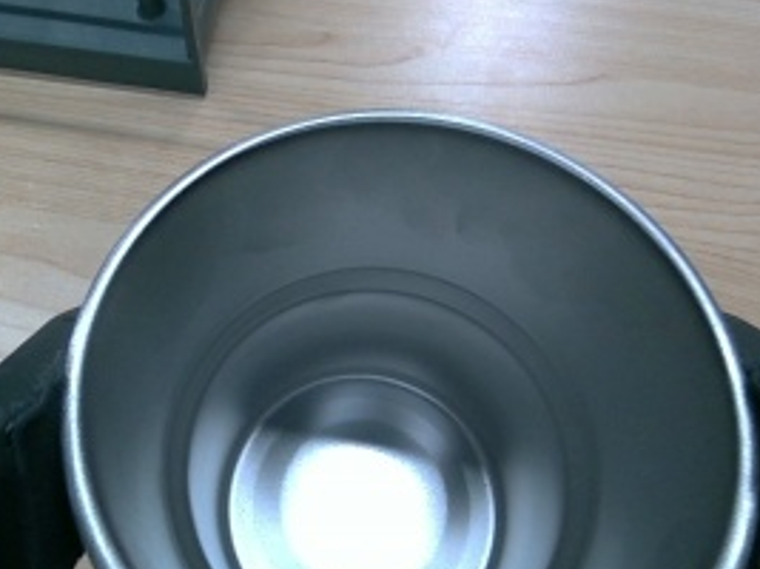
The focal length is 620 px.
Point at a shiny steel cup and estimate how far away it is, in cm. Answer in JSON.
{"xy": [408, 436], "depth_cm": 12.2}
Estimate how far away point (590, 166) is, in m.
0.20
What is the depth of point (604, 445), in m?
0.09
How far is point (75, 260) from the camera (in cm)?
17.7
